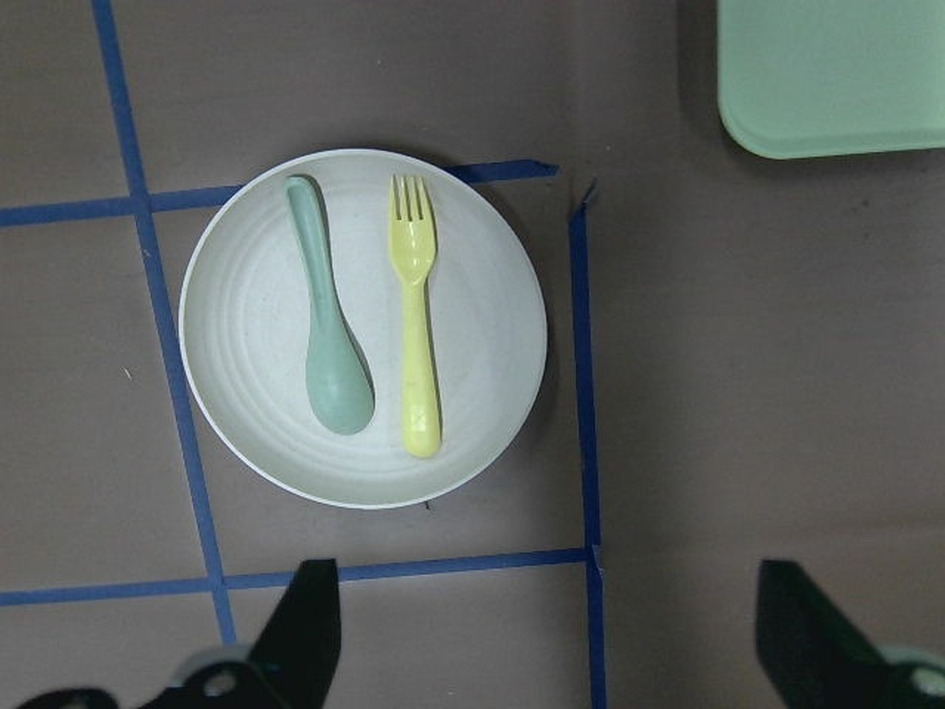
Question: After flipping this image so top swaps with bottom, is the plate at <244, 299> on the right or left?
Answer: Left

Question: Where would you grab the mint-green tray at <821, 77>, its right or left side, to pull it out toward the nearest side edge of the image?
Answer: Right

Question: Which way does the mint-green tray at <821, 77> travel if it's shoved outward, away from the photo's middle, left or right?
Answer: Right

